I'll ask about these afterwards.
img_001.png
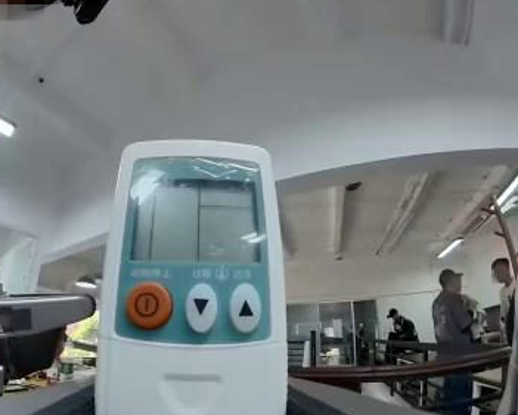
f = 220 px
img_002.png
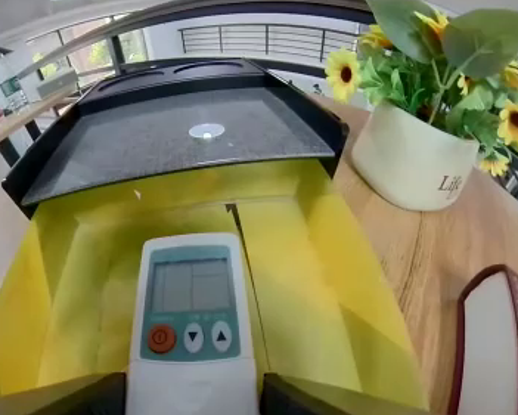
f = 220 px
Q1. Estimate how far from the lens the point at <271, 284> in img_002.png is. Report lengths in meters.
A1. Close to 0.14 m.

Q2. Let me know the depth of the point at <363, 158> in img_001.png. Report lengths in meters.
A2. It's 1.55 m away.

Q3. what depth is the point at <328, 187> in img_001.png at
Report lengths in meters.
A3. 1.73 m, roughly.

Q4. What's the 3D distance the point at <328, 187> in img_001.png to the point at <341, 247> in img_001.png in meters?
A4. The distance is about 5.22 m.

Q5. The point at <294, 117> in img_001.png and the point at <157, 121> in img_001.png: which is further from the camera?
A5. The point at <157, 121> in img_001.png, it's more distant.

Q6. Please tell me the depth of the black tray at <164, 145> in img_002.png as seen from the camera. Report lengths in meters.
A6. Depth: 0.14 m.

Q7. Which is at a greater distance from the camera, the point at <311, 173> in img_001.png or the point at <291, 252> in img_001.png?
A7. My answer is the point at <291, 252> in img_001.png.

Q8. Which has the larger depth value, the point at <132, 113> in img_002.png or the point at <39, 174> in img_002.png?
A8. The point at <132, 113> in img_002.png.

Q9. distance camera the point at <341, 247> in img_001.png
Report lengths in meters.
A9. 6.46 m from the camera.

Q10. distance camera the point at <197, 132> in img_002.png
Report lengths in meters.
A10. That's 0.16 m.

